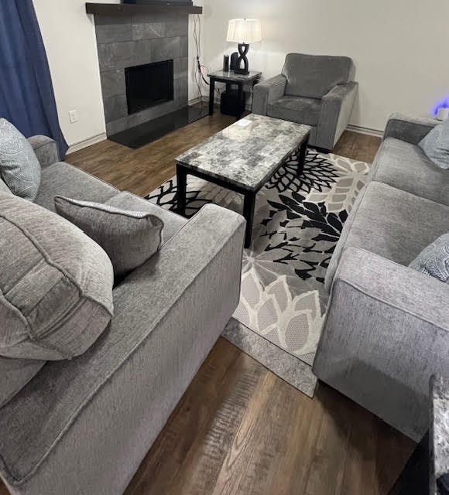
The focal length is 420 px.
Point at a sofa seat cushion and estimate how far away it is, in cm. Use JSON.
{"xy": [71, 186], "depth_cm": 241.4}
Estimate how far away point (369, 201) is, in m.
2.36
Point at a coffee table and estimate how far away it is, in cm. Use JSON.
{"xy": [242, 158], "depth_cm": 281.2}
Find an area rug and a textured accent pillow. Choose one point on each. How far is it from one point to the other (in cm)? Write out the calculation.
Area rug: pixel (285, 257), depth ~ 269.6 cm
Textured accent pillow: pixel (115, 231), depth ~ 157.8 cm
Gap across the image ~ 80.0 cm
Depth gap = 269.6 - 157.8 = 111.8 cm
Straight-line distance = sqrt(gap across the image**2 + depth gap**2) = sqrt(80.0**2 + 111.8**2) = 137.5 cm
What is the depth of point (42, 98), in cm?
329.9
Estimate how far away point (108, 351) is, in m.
1.40
